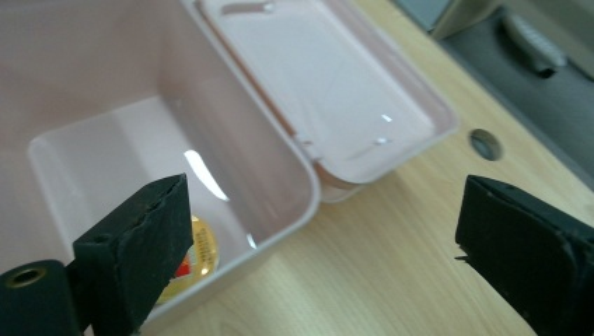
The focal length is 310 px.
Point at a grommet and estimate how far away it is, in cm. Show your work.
Pixel: (485, 143)
Endpoints: (472, 131), (499, 157)
Apparent size = √((499 − 472)² + (157 − 131)²) = 37 px
Physical size ≈ 4.8 cm
Depth = focal length × physical size / apparent size = 310 × 4.8 / 37 = 40.2 cm
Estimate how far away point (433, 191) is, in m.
0.346
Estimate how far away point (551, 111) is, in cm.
147.4
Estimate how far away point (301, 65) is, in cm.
26.9
